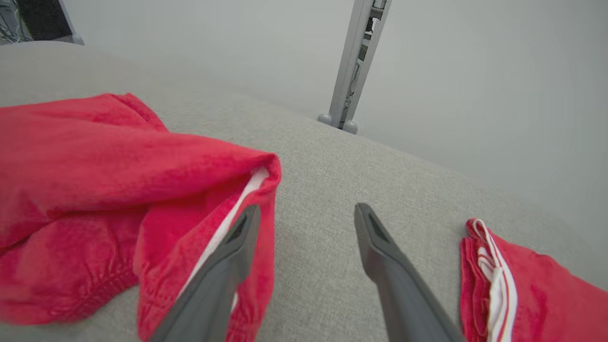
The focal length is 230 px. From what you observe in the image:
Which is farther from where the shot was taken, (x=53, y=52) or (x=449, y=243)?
(x=53, y=52)

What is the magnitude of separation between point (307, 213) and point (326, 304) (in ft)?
0.26

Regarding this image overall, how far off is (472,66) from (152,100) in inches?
22.47

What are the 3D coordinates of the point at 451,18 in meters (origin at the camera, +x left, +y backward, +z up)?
(-0.275, -0.424, 0.322)

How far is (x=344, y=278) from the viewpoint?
176 mm

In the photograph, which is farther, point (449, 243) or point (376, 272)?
point (449, 243)

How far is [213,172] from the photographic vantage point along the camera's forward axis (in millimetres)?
133

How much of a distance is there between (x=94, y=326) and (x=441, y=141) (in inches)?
26.21

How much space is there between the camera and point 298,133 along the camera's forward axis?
0.31 metres

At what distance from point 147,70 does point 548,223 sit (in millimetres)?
637

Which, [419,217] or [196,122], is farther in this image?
[196,122]

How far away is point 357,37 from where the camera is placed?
0.51m

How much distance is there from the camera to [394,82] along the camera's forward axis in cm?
53.4

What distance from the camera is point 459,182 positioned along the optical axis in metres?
0.31

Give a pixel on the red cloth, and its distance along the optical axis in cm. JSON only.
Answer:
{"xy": [118, 190], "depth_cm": 13.4}

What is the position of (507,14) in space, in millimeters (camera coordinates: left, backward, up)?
(-356, -388, 308)

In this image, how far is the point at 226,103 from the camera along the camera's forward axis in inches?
13.34

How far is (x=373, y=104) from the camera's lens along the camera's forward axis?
58.5 centimetres
